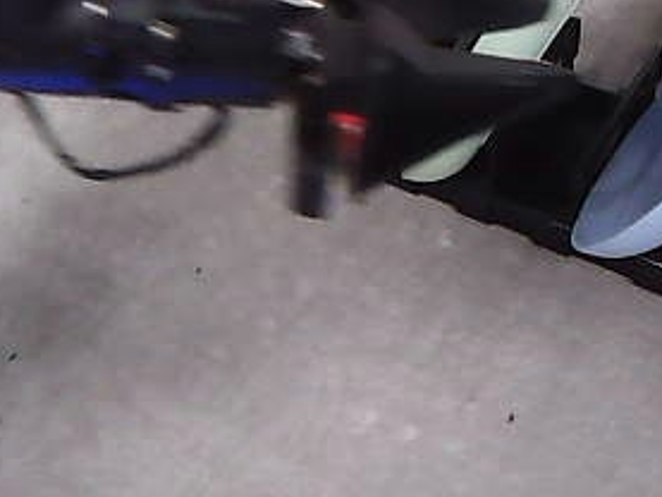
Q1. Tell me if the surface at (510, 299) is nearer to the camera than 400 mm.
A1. Nope.

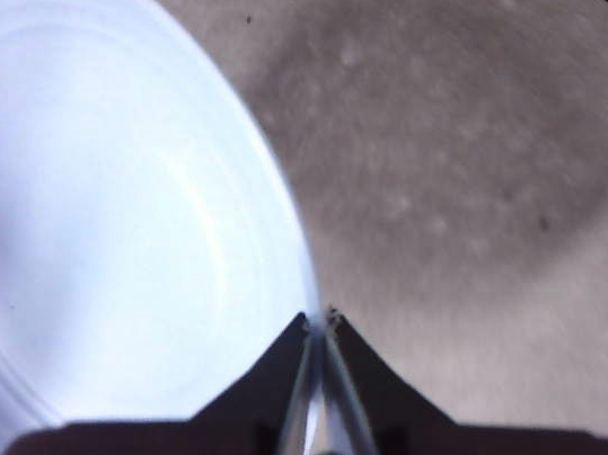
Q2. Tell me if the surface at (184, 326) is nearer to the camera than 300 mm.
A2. Yep.

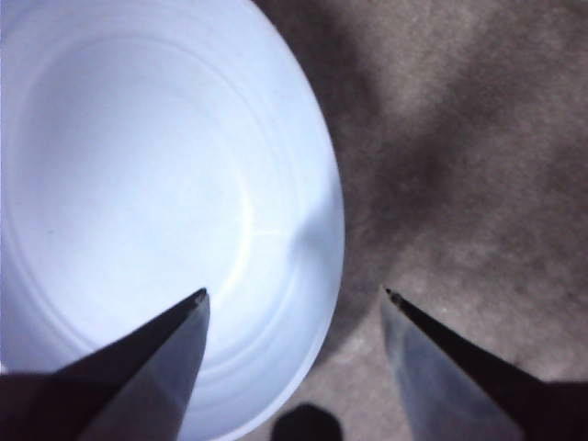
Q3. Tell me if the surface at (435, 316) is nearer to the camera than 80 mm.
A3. Nope.

